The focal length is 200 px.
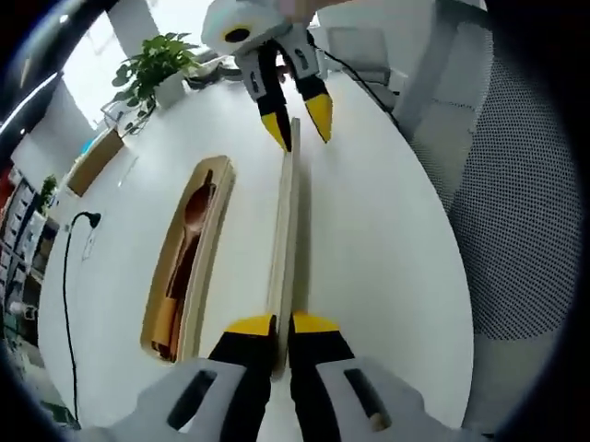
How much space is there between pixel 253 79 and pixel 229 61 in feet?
3.30

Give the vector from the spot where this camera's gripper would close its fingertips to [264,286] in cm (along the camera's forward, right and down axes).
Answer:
(3.0, -1.7, 0.2)

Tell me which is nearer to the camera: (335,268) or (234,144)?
(335,268)

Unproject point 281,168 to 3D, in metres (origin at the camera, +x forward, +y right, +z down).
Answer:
(0.224, -0.007, -0.064)

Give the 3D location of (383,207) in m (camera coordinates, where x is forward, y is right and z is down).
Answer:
(0.174, 0.093, -0.015)

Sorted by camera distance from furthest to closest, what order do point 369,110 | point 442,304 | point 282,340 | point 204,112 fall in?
point 204,112 > point 369,110 > point 442,304 > point 282,340

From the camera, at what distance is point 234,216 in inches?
7.86

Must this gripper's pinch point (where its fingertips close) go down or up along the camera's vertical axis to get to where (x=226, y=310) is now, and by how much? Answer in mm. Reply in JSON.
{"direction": "down", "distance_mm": 24}

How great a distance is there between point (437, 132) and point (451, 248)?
16.1 cm

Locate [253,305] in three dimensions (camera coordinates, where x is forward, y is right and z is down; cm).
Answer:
(14.7, -2.8, 6.7)

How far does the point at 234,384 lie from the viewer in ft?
0.14

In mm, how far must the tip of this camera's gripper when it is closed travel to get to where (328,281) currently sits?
43

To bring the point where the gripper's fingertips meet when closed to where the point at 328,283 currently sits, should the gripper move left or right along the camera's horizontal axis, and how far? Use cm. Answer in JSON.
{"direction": "right", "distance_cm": 3.5}

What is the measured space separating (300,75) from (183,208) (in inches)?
7.39

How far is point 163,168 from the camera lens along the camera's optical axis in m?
0.30

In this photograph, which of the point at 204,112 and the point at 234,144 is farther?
the point at 204,112

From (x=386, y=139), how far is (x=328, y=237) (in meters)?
0.17

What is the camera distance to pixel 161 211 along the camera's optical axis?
0.766 feet

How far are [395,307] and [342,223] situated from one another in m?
0.09

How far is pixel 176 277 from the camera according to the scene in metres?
0.15

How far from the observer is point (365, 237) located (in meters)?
0.16

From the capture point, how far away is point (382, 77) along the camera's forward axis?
3.302 feet

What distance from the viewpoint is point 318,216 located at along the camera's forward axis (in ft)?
0.60

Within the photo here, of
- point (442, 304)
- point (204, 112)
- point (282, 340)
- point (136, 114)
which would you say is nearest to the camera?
point (282, 340)

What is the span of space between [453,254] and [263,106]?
0.25 meters

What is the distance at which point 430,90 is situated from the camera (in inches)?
6.58

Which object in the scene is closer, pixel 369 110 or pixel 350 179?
pixel 350 179
